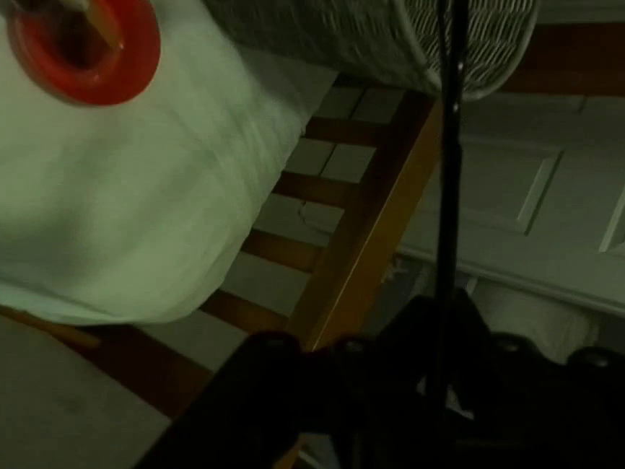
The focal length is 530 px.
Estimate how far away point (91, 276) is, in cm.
55.0
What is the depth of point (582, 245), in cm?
131.9
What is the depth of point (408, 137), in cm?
67.2
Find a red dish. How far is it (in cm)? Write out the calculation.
Location: (109, 81)
Edge pixels: (23, 65), (160, 42)
Span in pixels = sqrt((160 - 23)**2 + (65 - 42)**2) = 139 px
True span ~ 11.8 cm
Distance = focal length * true span / span in pixels = 530 * 11.8 / 139 = 45.0 cm
